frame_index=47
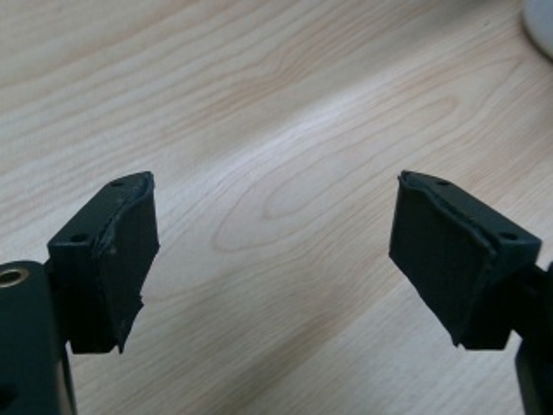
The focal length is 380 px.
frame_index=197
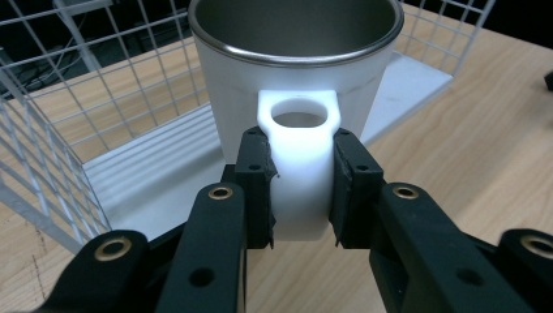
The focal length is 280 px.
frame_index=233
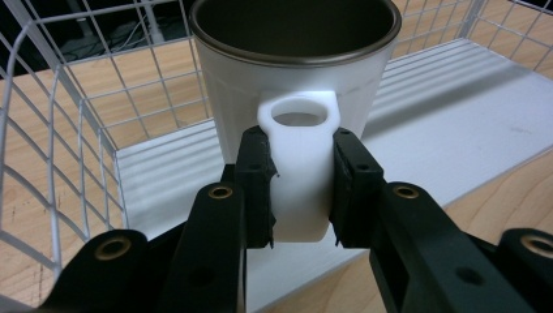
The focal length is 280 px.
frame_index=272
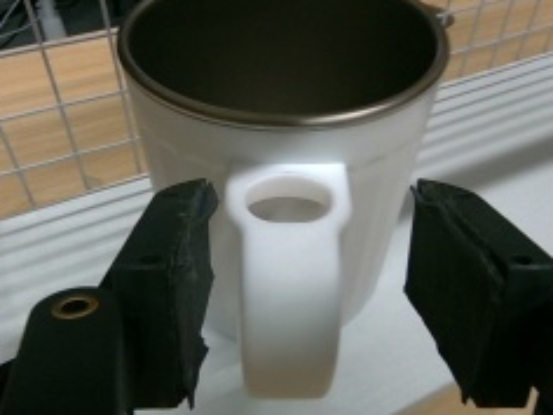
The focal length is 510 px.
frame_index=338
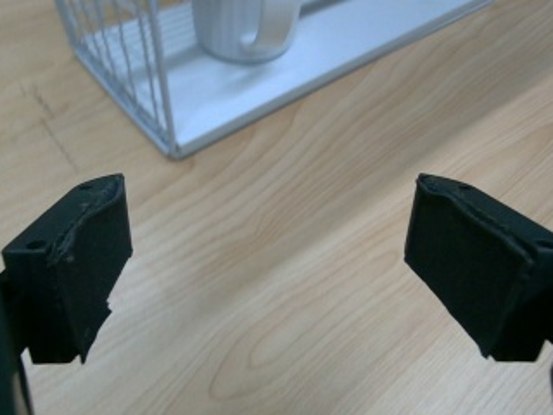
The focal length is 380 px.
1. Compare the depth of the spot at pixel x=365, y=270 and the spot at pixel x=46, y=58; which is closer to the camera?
the spot at pixel x=365, y=270
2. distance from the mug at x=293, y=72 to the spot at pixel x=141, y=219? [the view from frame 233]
14.6cm
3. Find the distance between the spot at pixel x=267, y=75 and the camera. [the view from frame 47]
17.0cm
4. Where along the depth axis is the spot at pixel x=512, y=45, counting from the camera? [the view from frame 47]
19.4cm
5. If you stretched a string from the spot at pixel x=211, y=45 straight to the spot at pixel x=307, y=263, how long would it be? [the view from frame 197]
16.9cm
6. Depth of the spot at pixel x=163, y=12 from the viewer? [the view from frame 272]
15.0cm
